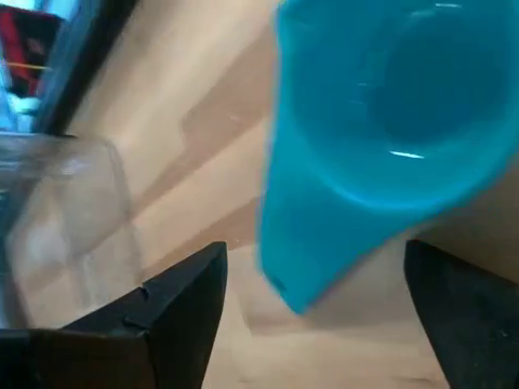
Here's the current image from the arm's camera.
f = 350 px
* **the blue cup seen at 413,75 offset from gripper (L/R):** right: 2.4 centimetres
